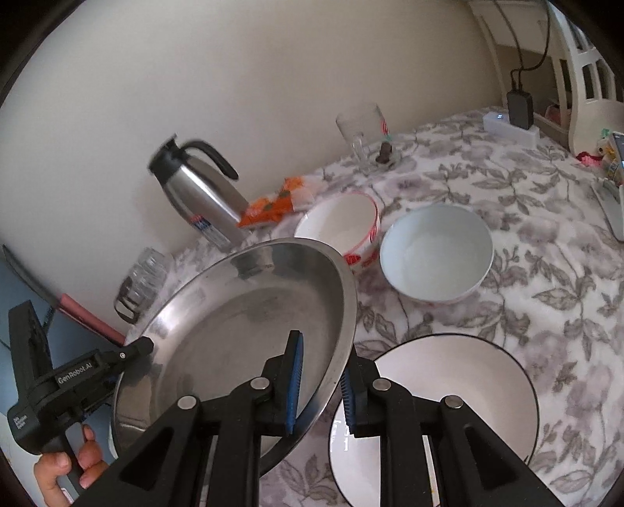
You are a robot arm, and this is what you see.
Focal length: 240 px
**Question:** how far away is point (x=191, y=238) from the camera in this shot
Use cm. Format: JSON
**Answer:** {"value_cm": 68.7}

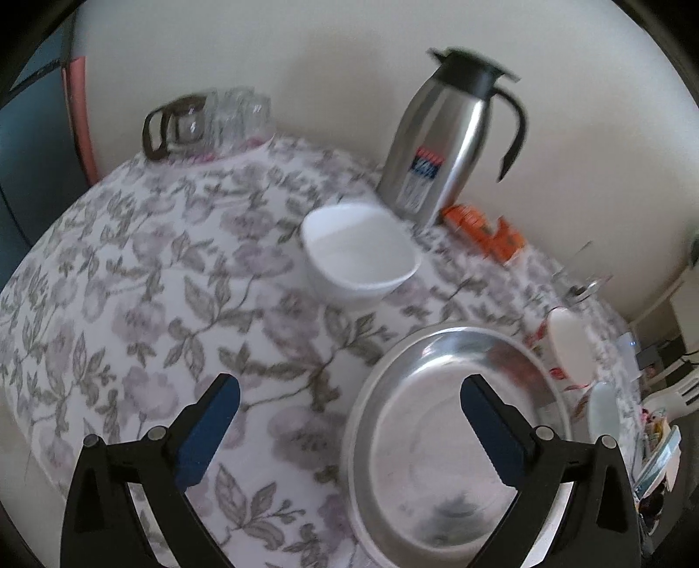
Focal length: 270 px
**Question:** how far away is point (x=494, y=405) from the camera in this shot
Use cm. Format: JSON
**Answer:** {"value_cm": 8.0}

